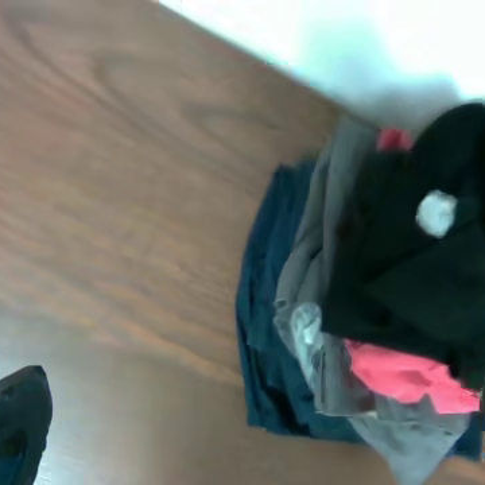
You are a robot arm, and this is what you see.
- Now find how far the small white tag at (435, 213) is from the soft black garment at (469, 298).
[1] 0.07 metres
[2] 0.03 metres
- 1
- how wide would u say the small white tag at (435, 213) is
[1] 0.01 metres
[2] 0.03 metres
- 2
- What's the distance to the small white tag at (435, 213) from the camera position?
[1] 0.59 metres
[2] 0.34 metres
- 2
